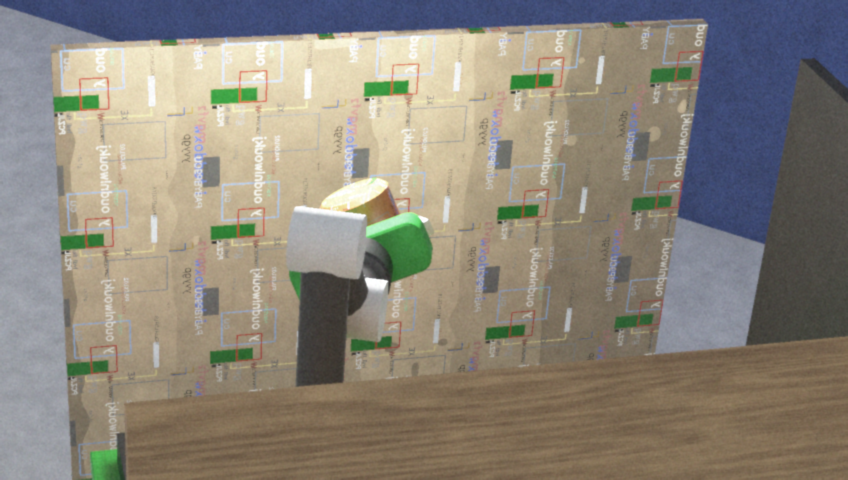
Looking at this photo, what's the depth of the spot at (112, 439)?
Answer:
I'd estimate 2.55 meters.
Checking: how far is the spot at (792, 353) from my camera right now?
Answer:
1.41 meters, roughly.
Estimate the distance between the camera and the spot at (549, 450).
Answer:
1.39 meters from the camera.
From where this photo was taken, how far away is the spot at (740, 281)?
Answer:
I'd estimate 4.14 meters.
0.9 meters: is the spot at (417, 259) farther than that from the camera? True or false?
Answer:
True
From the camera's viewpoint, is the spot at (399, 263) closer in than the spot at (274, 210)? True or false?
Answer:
True
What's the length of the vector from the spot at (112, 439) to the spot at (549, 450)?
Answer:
Around 1.30 meters, point to point.
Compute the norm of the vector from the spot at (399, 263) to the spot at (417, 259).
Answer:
Just about 0.02 meters.
